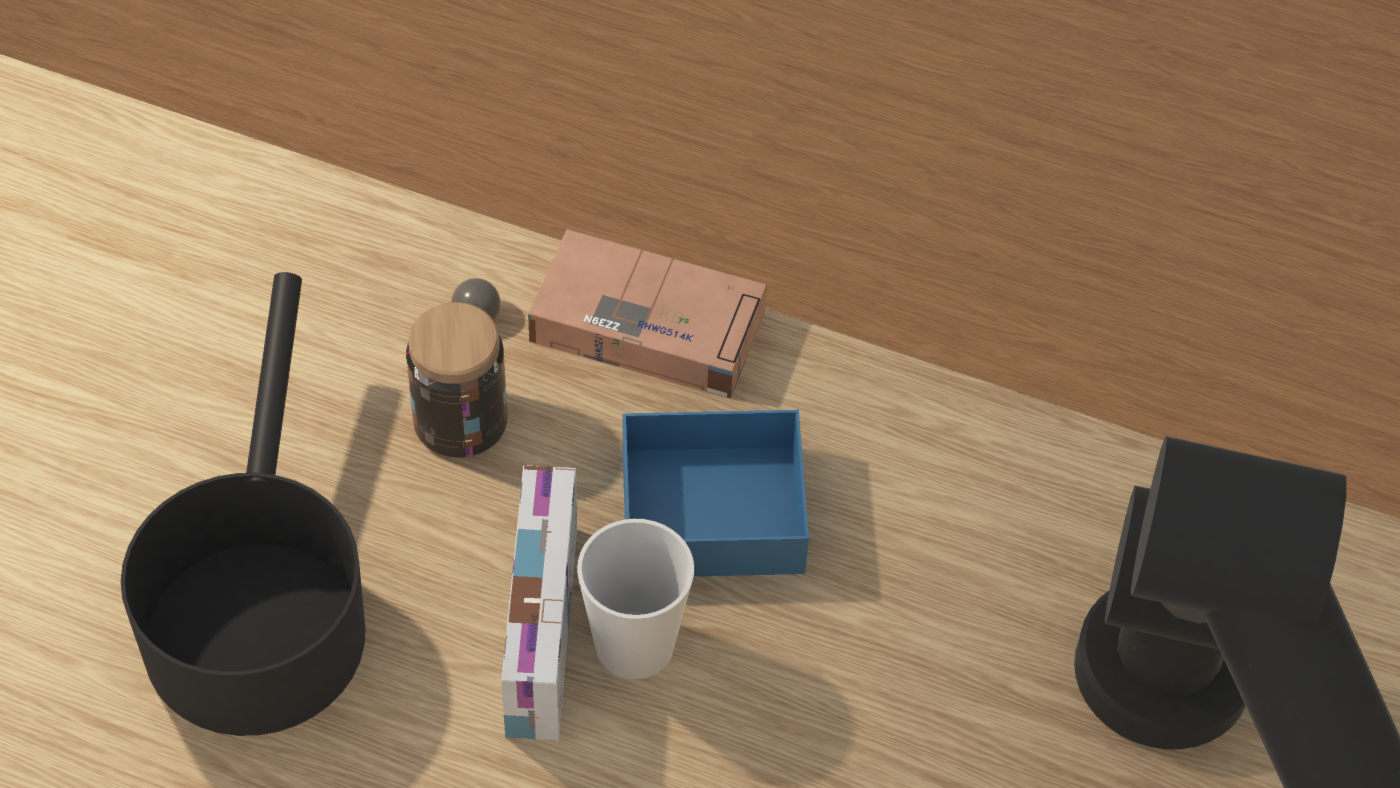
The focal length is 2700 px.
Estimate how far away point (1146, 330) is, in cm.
305.4
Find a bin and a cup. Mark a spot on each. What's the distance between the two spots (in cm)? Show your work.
Bin: at (721, 486), depth ≈ 210.0 cm
Cup: at (635, 585), depth ≈ 200.8 cm
Gap in the image plane ≈ 9.6 cm
Depth gap = 210.0 − 200.8 = 9.2 cm
Total distance = √(gap in the image plane² + depth gap²) = √(9.6² + 9.2²) = 13.3 cm
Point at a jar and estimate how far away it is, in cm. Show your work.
Location: (457, 380)
Edges: (451, 302), (461, 456)
Apparent span = √((461 − 451)² + (456 − 302)²) = 154 px
Physical span ≈ 12.5 cm
Depth = focal length × physical span ÷ apparent span = 2700 × 12.5 ÷ 154 = 219.2 cm
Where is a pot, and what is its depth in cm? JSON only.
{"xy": [249, 579], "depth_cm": 204.0}
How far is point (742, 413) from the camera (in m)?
2.08
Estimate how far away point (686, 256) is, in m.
3.10
